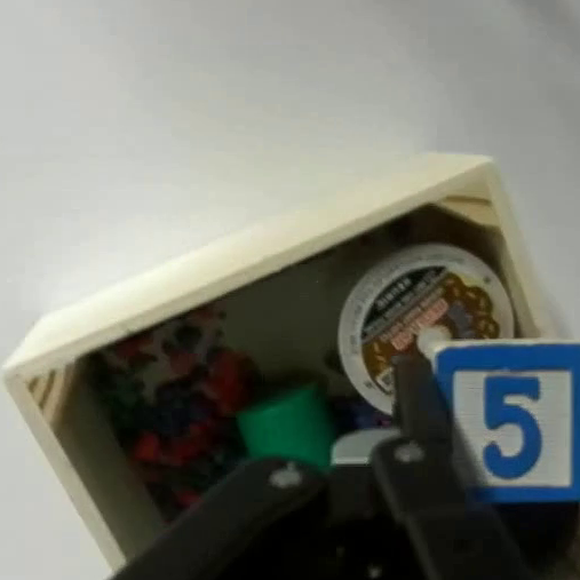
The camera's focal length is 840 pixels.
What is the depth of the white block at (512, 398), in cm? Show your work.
Actual span ≈ 3.1 cm
Opposite edges: (511, 341), (514, 503)
Span in pixels = sqrt((514 - 511)^2 + (503 - 341)^2) = 162 px
Distance = focal length * actual span / span in pixels = 840 * 3.1 / 162 = 16.1 cm
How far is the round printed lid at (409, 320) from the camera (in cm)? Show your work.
Actual span ≈ 4.7 cm
Opposite edges: (343, 363), (491, 269)
Span in pixels = sqrt((491 - 343)^2 + (363 - 269)^2) = 175 px
Distance = focal length * actual span / span in pixels = 840 * 4.7 / 175 = 22.6 cm
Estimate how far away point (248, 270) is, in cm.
20.4
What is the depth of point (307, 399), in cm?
24.2
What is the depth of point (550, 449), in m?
0.159
